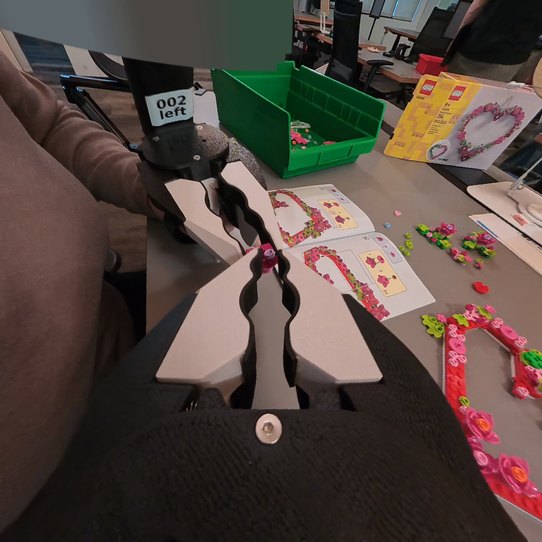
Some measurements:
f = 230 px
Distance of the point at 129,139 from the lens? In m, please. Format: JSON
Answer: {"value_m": 1.978}
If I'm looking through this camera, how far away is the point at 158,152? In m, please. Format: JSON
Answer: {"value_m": 0.185}
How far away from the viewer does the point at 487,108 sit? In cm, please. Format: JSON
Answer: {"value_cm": 42.4}
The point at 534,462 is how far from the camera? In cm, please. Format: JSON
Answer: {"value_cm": 17.9}
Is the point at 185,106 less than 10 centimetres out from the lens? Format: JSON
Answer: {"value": false}
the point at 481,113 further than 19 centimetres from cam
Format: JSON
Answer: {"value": true}
